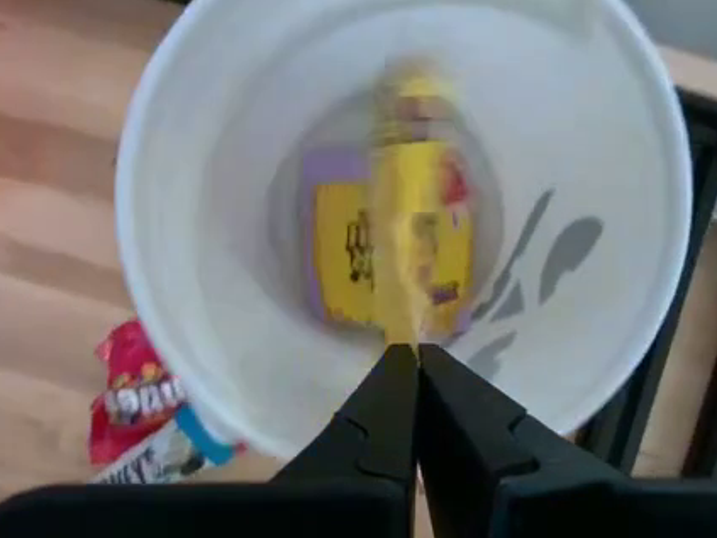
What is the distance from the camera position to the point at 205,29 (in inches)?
5.65

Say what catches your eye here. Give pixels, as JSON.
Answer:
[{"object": "yellow candy packet", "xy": [412, 223]}]

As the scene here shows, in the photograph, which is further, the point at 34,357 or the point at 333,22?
the point at 34,357

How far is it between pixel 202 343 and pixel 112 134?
0.144m

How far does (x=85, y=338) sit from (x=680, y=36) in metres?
0.313

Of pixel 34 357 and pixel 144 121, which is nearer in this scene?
pixel 144 121

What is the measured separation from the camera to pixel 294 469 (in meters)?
0.061

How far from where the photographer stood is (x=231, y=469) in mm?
260

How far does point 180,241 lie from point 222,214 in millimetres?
34

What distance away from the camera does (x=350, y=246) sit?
24.0 cm

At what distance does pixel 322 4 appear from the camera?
0.529 feet

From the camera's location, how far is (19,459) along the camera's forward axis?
0.854ft

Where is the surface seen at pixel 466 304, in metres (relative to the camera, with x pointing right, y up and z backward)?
(0.048, -0.016, -0.243)

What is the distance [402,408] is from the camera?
76 mm

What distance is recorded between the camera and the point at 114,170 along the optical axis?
10.00 inches

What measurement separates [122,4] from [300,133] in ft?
0.339

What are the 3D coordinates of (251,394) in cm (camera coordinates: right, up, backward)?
(-3.0, -3.5, -15.5)

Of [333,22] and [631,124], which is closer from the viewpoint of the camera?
[631,124]
